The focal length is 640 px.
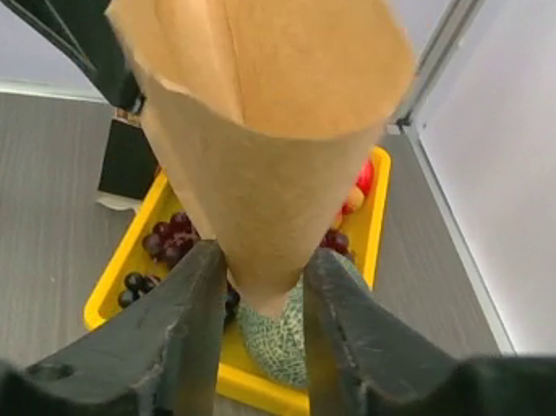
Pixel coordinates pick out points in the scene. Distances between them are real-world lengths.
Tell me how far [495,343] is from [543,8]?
0.392m

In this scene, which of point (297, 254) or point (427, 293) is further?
point (427, 293)

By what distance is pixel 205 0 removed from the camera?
0.108m

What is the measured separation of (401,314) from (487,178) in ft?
0.733

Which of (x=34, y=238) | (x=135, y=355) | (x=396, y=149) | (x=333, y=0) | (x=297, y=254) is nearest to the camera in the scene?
(x=135, y=355)

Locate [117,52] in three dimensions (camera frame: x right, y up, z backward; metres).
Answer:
(-0.045, 0.044, -0.176)

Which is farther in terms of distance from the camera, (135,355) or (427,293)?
(427,293)

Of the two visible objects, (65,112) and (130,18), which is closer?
(130,18)

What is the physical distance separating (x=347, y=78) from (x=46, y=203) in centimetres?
62.6

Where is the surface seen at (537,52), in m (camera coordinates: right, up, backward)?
(0.303, 0.182, -0.734)

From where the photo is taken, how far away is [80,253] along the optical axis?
64.5 centimetres

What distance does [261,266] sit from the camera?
0.134 m

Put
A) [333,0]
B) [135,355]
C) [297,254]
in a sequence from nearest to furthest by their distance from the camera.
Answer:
[135,355], [333,0], [297,254]

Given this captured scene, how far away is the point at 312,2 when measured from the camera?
10.5cm

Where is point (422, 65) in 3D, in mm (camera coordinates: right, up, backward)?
(210, 209, -920)

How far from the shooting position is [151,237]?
2.059 feet

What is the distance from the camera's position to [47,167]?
702mm

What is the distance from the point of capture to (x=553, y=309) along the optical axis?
0.692m

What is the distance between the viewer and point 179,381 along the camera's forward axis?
0.240ft

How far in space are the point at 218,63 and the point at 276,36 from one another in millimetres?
11

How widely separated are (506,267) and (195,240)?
37.8 centimetres

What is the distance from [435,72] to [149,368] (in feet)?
2.978

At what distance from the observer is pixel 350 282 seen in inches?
4.56
